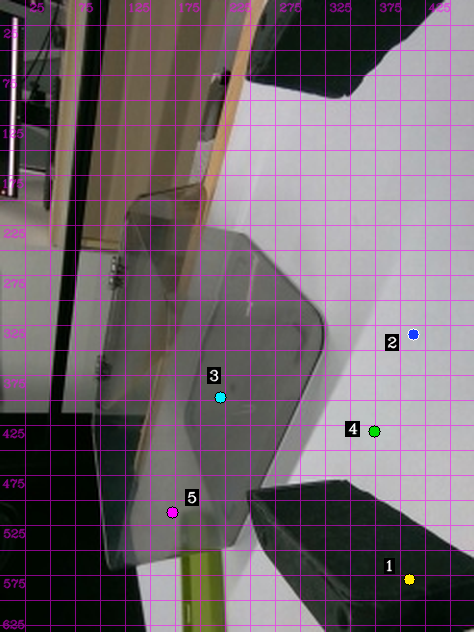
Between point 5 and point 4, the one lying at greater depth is point 5.
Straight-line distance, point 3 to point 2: 110 millimetres.
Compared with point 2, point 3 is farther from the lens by 48 millimetres.
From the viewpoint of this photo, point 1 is 58 millimetres away.
